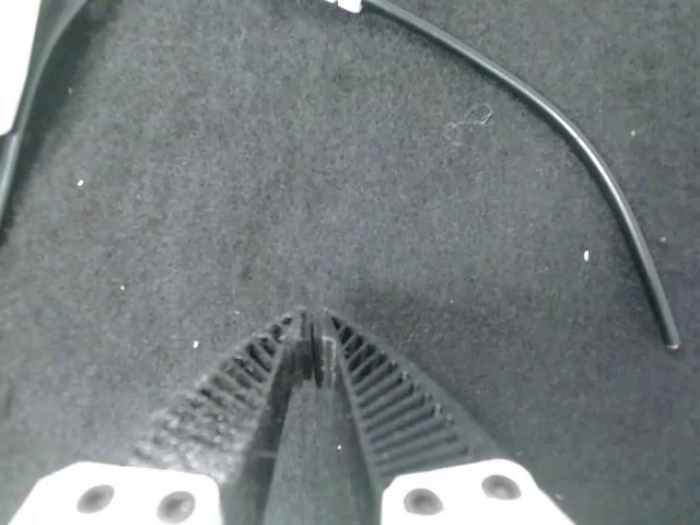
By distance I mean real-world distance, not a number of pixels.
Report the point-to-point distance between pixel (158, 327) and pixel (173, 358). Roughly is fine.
1 cm.
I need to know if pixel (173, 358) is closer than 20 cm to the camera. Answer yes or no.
Yes.
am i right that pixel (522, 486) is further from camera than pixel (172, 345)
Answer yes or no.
No.
